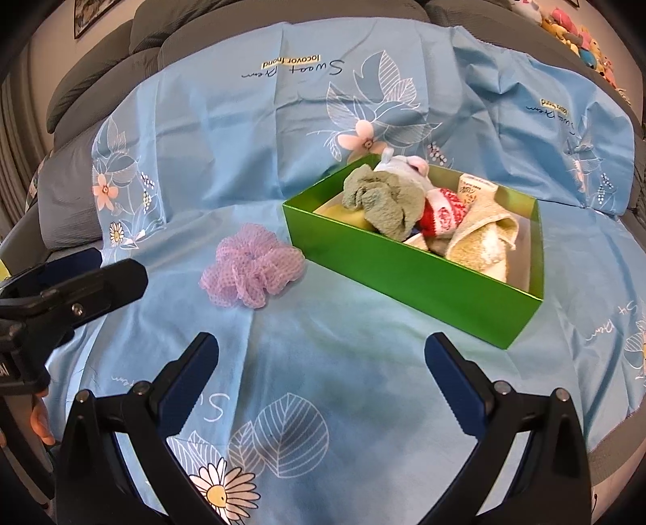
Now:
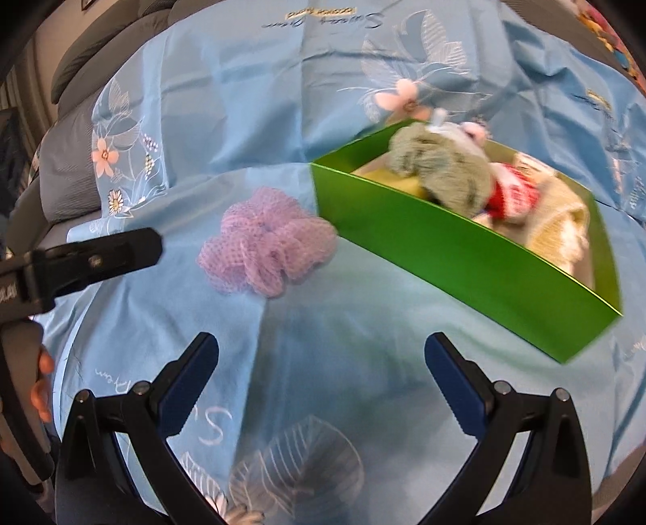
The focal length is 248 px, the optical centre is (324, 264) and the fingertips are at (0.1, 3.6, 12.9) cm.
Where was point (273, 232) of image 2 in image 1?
[257, 259]
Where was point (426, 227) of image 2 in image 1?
[368, 249]
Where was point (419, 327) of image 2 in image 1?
[371, 326]
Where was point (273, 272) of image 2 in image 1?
[257, 290]
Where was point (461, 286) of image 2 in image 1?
[405, 292]
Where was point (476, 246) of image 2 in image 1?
[407, 261]
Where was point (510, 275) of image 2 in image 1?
[436, 279]
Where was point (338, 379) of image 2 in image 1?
[308, 365]
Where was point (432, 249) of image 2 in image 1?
[376, 265]
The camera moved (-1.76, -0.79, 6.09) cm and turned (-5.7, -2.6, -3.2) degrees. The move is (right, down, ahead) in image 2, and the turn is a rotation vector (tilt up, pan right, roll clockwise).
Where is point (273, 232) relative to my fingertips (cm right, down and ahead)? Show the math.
Match in image 1: (257, 259)
Lens distortion: small
Corrected for the turn = (257, 259) rotated by (5.7, 2.6, 3.2) degrees = (270, 231)
Parallax in x = 270 - 273 = -3 px, too small to triangulate
Depth by eye ≈ 19.1 cm
Right of the camera = (x - centre x) × depth / focal length = (273 - 324) × 19.1 / 248 = -3.9 cm
Down from the camera = (y - centre y) × depth / focal length = (232 - 264) × 19.1 / 248 = -2.5 cm
Offset = (right, down, depth) - fingertips = (-3.9, -2.5, 19.1) - (0.1, 3.6, 12.9) = (-4.0, -6.1, 6.2) cm
Between the fingers? no
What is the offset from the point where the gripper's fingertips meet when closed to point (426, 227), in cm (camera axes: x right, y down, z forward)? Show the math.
Match in image 1: (368, 249)
Lens distortion: too large to triangulate
Depth by eye ≈ 15.5 cm
Right of the camera ≈ 6.8 cm
Down from the camera ≈ -2.5 cm
Offset = (right, down, depth) - fingertips = (6.8, -2.5, 15.5) - (0.1, 3.6, 12.9) = (6.7, -6.1, 2.6) cm
Between the fingers? no
